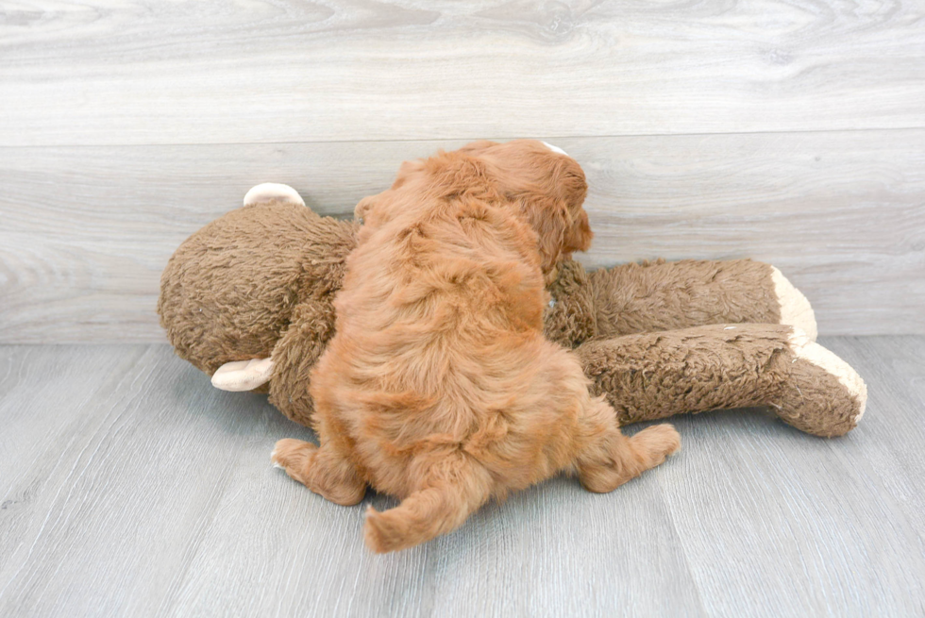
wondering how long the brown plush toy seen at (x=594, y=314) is 50.9 centimetres, roughly.
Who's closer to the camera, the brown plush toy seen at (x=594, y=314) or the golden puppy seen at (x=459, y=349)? the golden puppy
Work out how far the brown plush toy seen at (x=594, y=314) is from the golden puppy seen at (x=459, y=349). Somewhere around 17.1 centimetres.
